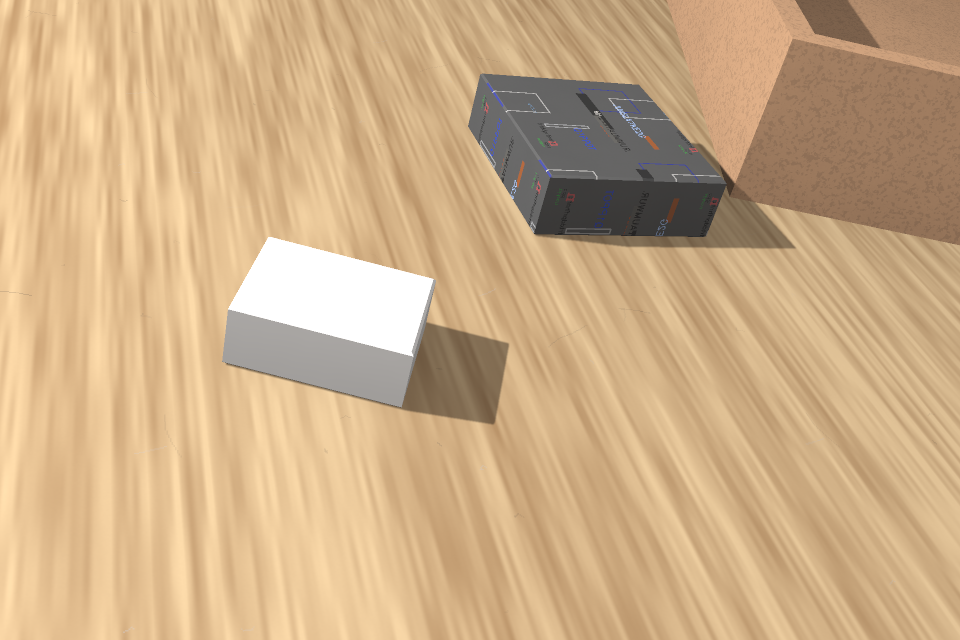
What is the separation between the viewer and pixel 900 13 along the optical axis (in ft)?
2.58

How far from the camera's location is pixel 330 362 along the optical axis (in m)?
0.33

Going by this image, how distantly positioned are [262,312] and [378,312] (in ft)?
0.11

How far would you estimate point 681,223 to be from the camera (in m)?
0.46

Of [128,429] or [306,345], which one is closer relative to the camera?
[128,429]

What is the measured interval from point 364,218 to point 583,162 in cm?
8.7

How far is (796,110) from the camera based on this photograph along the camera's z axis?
0.48m

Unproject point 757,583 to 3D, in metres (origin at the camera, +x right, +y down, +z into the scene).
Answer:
(0.076, 0.072, 0.313)

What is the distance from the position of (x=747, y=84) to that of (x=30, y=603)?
14.79 inches

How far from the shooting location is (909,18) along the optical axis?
30.78 inches

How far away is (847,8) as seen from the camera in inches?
30.26

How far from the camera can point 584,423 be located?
35.3 centimetres

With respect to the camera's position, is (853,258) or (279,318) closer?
(279,318)

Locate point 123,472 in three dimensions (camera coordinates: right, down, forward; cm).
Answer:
(-9.2, 4.0, 29.5)

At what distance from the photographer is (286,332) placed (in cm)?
32.8

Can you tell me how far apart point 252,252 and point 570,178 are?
0.400 ft
